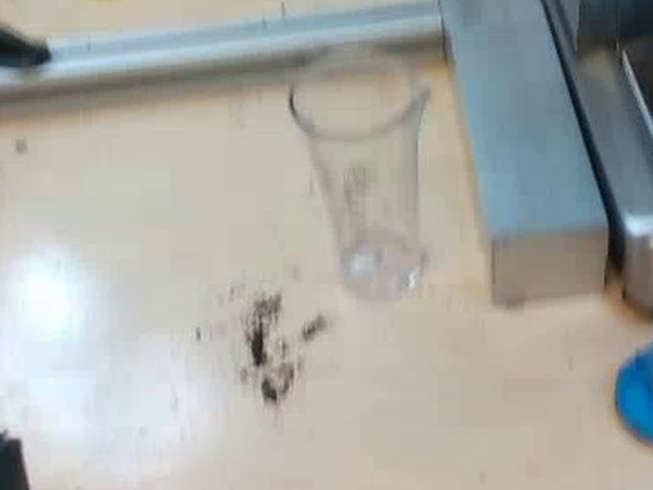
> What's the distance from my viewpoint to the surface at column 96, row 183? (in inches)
approx. 23.1 inches
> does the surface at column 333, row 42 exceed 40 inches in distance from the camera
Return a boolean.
false
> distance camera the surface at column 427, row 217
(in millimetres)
approx. 540 millimetres
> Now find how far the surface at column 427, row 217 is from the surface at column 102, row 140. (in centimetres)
approx. 19.1 centimetres
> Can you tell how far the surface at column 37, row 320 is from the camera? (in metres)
approx. 0.529 metres
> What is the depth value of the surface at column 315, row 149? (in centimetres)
approx. 43.9 centimetres
